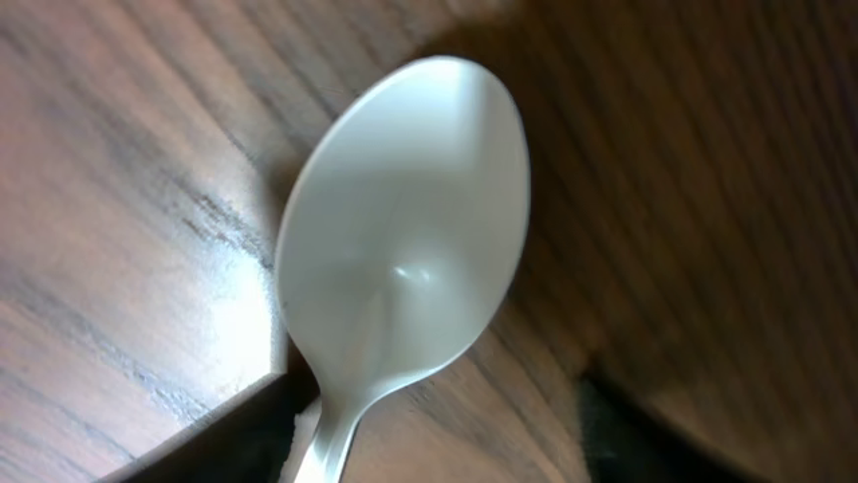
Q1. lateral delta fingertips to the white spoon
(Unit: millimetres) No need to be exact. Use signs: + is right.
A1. -5

